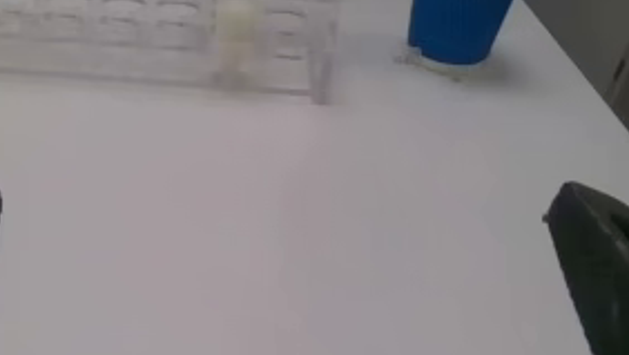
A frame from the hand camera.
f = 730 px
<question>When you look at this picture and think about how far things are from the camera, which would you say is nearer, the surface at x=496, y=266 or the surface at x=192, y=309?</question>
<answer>Looks like the surface at x=192, y=309.</answer>
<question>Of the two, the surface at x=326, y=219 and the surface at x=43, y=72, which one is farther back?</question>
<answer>The surface at x=43, y=72, I'd say.</answer>
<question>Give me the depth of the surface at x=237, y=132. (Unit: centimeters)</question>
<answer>Around 42.8 centimeters.</answer>
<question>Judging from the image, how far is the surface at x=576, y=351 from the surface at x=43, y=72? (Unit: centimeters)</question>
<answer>Just about 34.6 centimeters.</answer>
